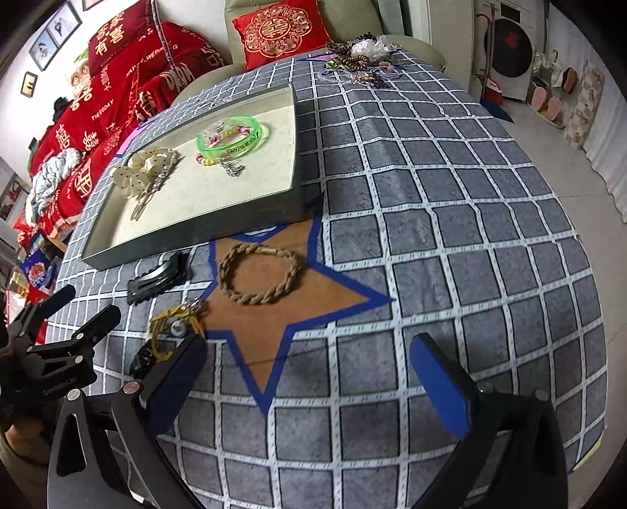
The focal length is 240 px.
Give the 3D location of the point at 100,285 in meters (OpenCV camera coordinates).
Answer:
(-0.265, 0.023, 0.224)

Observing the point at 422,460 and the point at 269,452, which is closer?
the point at 422,460

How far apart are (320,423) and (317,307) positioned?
0.240ft

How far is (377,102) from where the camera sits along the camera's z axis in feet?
0.776

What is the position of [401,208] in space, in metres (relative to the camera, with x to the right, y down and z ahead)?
(0.071, -0.044, 0.167)

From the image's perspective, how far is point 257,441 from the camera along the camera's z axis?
121mm

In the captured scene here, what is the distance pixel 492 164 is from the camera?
6.56 inches

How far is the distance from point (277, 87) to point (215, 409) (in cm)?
35.1

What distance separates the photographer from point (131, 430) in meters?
0.044

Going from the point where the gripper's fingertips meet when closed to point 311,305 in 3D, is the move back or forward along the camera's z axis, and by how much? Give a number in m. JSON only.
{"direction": "forward", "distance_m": 0.024}

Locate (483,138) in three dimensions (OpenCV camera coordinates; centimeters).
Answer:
(19.4, -14.2, 18.2)

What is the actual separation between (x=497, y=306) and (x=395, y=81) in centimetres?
34.4

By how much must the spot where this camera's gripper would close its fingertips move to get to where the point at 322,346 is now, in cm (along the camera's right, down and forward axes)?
(0.8, 1.1, 1.1)

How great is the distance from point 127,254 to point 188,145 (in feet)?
0.637

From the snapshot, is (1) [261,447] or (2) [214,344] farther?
(2) [214,344]

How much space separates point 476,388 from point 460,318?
7.3 centimetres

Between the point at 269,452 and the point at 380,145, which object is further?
the point at 380,145

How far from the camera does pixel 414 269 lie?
14.6cm

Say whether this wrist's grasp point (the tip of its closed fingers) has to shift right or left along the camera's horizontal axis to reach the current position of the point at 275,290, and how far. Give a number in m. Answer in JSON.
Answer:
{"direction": "left", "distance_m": 0.022}

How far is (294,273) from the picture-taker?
0.528 feet

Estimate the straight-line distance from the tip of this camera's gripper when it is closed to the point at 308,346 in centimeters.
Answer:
1.7

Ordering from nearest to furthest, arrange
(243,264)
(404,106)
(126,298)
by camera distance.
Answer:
1. (243,264)
2. (126,298)
3. (404,106)

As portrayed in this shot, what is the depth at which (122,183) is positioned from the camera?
240 millimetres

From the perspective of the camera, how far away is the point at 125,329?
0.184m

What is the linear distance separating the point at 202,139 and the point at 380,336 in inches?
10.95

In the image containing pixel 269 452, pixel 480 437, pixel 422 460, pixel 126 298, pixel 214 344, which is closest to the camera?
pixel 480 437

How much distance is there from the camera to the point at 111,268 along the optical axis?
230 millimetres
